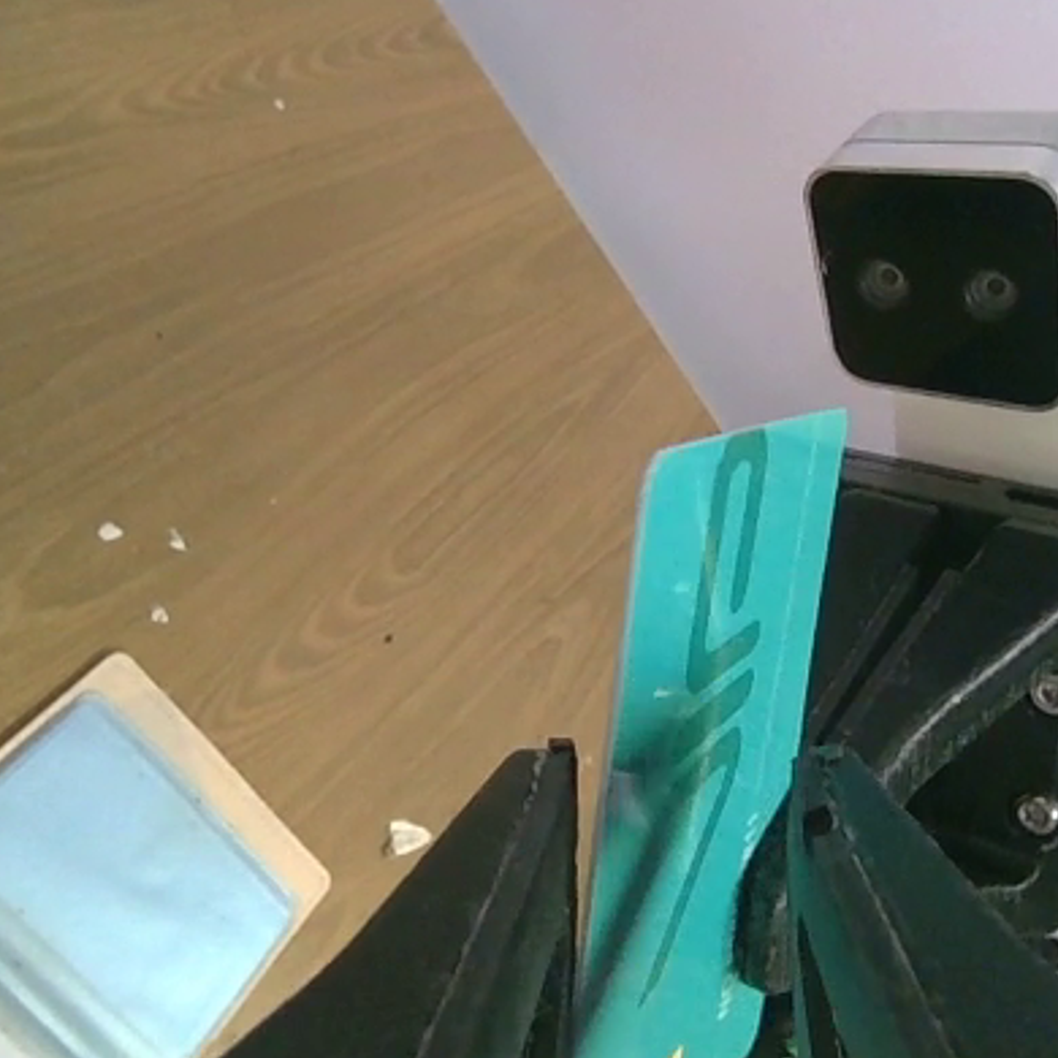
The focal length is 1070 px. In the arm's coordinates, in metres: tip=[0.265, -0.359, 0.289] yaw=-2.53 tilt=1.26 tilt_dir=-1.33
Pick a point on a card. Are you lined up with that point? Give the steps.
Card: pixel (720, 668)
Where the gripper would land if lowered vertically: (649, 823)
Gap right in the picture: about 0.005 m
Gap up in the picture: about 0.015 m
Picture right, in the arm's axes = (cos(yaw), sin(yaw)) = (cos(-2.53), sin(-2.53)) = (-0.819, -0.574)
Picture up, in the arm's axes = (-sin(yaw), cos(yaw)) = (0.574, -0.819)
Move = gap right * picture right + gap up * picture up = 0.005 * (-0.819, -0.574) + 0.015 * (0.574, -0.819) = (0.005, -0.015) m
Goal = tip + move = (0.265, -0.359) + (0.005, -0.015) = (0.270, -0.374) m
Distance to move = sqrt(0.005^2 + (-0.015)^2) = 0.016 m
Lined up (within 0.02 m)? 0.016 < 0.02, so yes
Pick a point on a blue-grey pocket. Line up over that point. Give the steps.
Blue-grey pocket: pixel (82, 855)
Where the gripper would land if lowered vertically: (649, 823)
Gap right in the picture: about 0.046 m, ignoring height (the point only appears left of the landing spot because of the viewpoint)
Gap up in the picture: about 0.053 m, ignoring height (the point only appears below the landing spot because of the viewpoint)
Picture right, in the arm's axes = (cos(yaw), sin(yaw)) = (cos(-2.53), sin(-2.53)) = (-0.819, -0.574)
Picture up, in the arm's axes = (-sin(yaw), cos(yaw)) = (0.574, -0.819)
Move = gap right * picture right + gap up * picture up = 0.046 * (-0.819, -0.574) + 0.053 * (0.574, -0.819) = (-0.007, -0.070) m
Goal = tip + move = (0.265, -0.359) + (-0.007, -0.070) = (0.258, -0.429) m
Distance to move = sqrt((-0.007)^2 + (-0.070)^2) = 0.070 m
Lined up before the move (within 0.02 m)? 0.070 >= 0.02, so no
